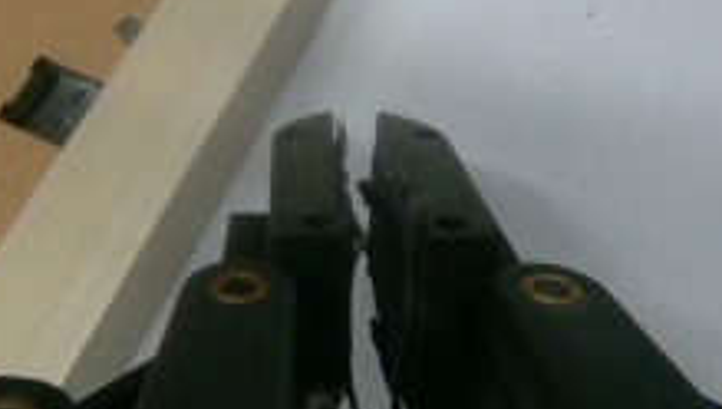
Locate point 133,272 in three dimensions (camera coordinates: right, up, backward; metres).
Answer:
(-0.036, -0.011, -0.110)

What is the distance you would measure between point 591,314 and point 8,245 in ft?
0.291

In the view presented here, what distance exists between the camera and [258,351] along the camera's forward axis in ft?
0.203

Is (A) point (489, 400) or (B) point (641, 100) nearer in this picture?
(A) point (489, 400)

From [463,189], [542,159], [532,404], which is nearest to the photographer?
[532,404]

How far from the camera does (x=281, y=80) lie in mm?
138

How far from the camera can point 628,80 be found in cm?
13.9

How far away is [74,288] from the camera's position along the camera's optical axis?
108 mm

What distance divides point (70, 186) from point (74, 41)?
0.035m

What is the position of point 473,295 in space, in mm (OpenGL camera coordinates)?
(11, -9, -78)

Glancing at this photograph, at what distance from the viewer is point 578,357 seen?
64 millimetres

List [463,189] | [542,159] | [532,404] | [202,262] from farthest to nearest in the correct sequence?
[542,159] → [202,262] → [463,189] → [532,404]

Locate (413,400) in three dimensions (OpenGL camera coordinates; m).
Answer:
(0.005, -0.021, -0.081)

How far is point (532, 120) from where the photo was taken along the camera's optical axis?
0.137 metres

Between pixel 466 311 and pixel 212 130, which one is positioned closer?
pixel 466 311

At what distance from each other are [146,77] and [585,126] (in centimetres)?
8.0

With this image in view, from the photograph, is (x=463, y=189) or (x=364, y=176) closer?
(x=463, y=189)

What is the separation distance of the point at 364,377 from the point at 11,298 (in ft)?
0.182

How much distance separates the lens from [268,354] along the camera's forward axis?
0.202 ft

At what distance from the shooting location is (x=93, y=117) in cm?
12.0

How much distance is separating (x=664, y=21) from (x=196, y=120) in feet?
0.303

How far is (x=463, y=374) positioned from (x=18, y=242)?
0.244 ft

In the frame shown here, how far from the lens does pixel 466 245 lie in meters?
0.076
